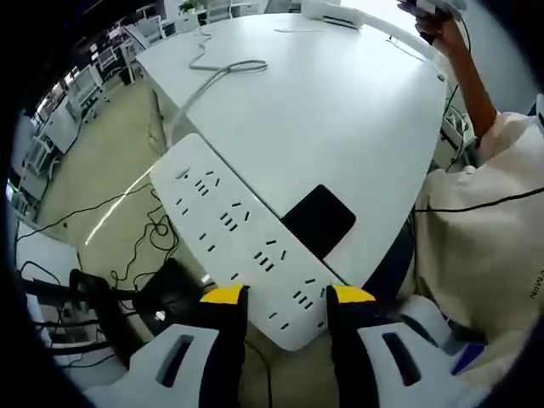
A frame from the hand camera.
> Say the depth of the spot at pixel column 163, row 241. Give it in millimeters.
813 millimeters
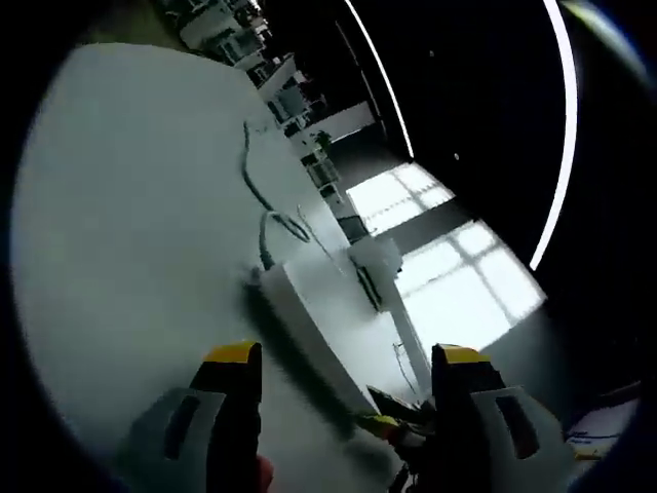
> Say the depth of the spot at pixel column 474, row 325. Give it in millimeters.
2095 millimeters
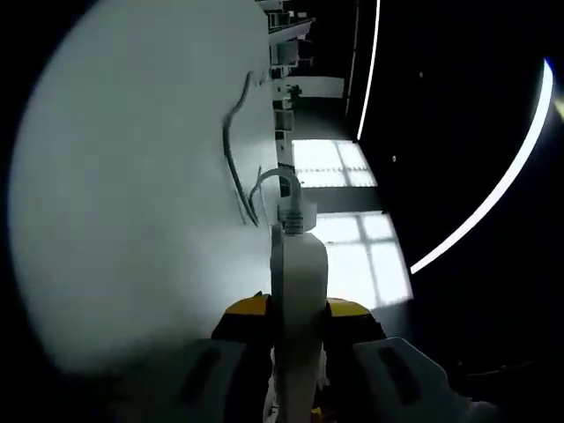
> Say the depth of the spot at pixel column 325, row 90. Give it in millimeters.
4514 millimeters
